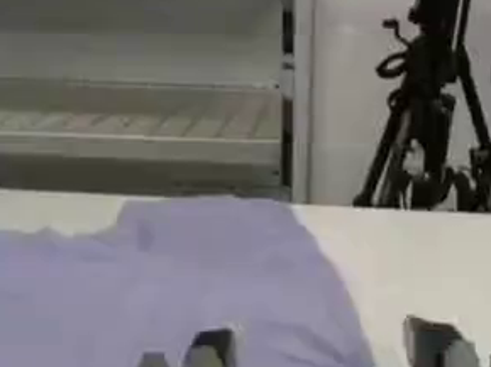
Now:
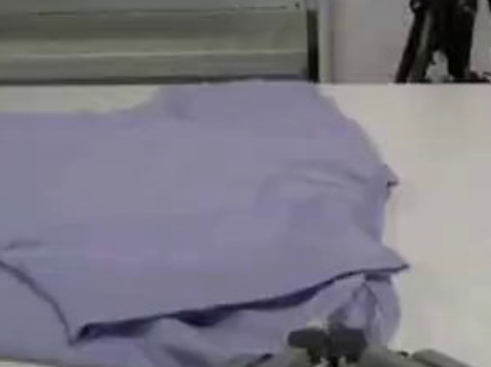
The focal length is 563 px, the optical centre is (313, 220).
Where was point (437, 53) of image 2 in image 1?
[414, 141]
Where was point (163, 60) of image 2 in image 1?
[134, 142]
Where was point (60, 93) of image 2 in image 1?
[10, 200]
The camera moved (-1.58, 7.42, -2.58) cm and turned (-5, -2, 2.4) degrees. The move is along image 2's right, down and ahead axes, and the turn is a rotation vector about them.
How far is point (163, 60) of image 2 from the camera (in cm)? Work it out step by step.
In image 1: (134, 142)
Lens distortion: small
Without the rotation = (134, 142) rotated by (5, 2, -2.4) degrees = (149, 100)
Disparity in y = 100 - 60 = 40 px
Pixels from centre = 100 - 220 = -120 px
Depth = (focal length × move down - pixels from centre × move ahead) / disparity = (563 × 7.42 - (-120) × (-2.58)) / 40 = (4177.46 - 309.6) / 40 = 3867.86 / 40 = 96.7 cm
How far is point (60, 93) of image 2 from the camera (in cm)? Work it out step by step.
In image 1: (10, 200)
Lens distortion: small
Without the rotation = (10, 200) rotated by (5, 2, -2.4) degrees = (32, 164)
Disparity in y = 164 - 93 = 71 px
Pixels from centre = 164 - 220 = -56 px
Depth = (focal length × move down - pixels from centre × move ahead) / disparity = (563 × 7.42 - (-56) × (-2.58)) / 71 = (4177.46 - 144.48) / 71 = 4032.98 / 71 = 56.8 cm
